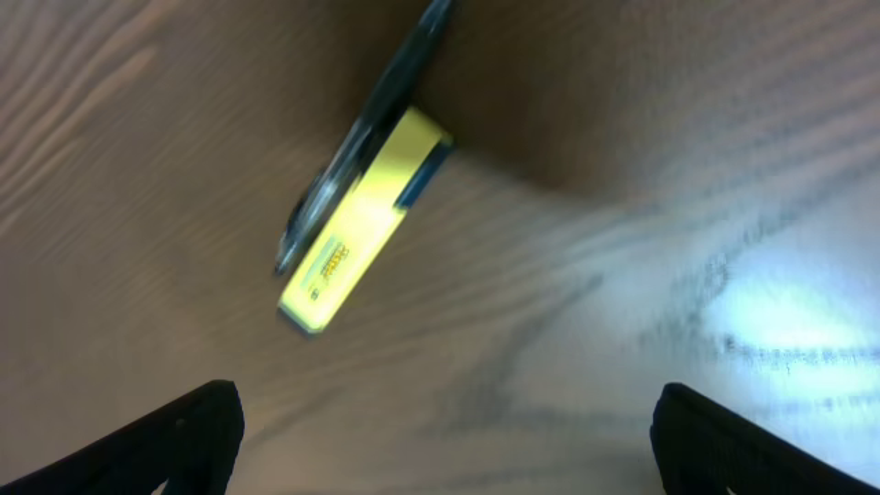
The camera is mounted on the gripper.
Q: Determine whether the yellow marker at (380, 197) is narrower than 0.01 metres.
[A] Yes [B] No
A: B
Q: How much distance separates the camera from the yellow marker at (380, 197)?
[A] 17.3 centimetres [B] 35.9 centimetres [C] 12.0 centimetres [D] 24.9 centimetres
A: A
